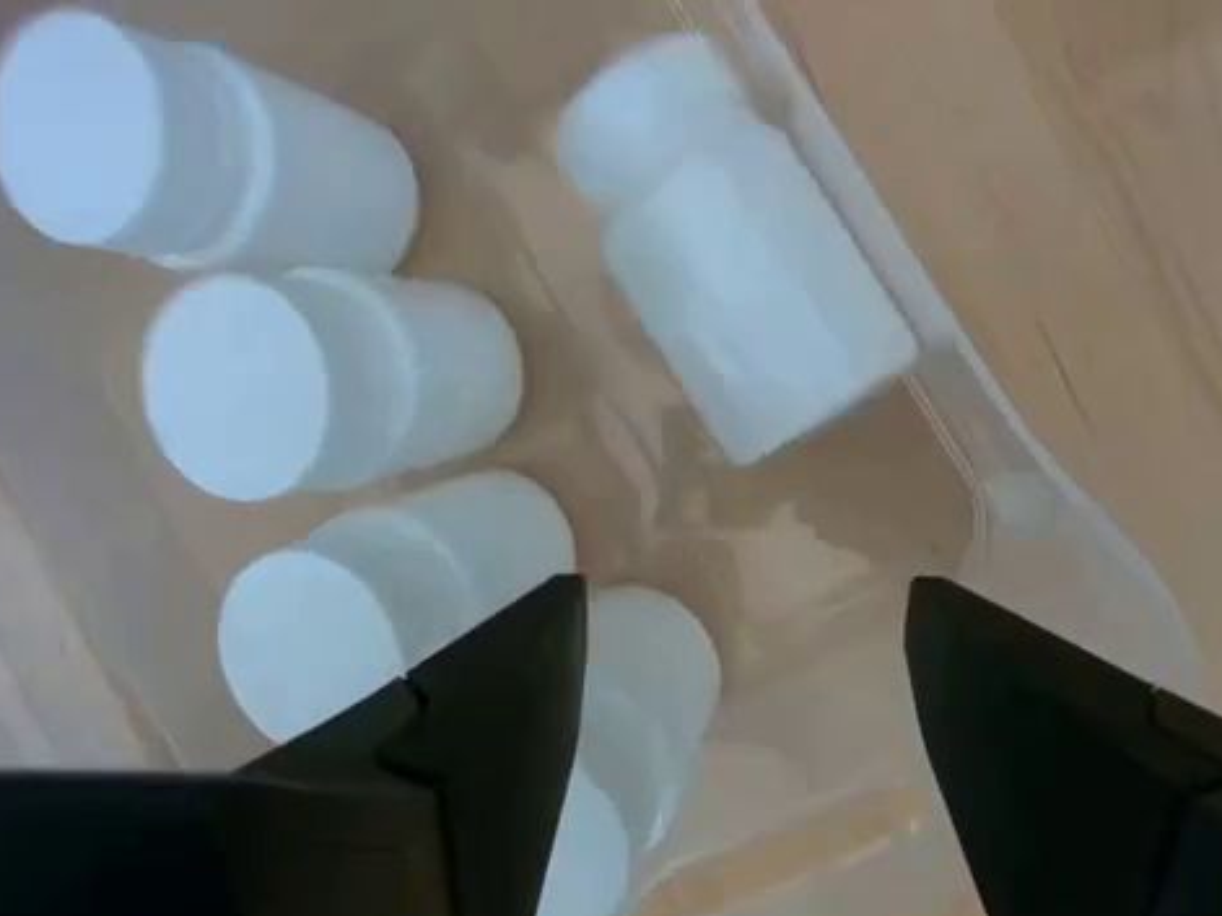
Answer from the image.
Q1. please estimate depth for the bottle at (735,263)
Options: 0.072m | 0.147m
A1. 0.147m

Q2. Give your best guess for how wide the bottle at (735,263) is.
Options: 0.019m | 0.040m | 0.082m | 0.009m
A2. 0.040m

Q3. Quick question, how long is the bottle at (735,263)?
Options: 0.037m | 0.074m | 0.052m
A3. 0.074m

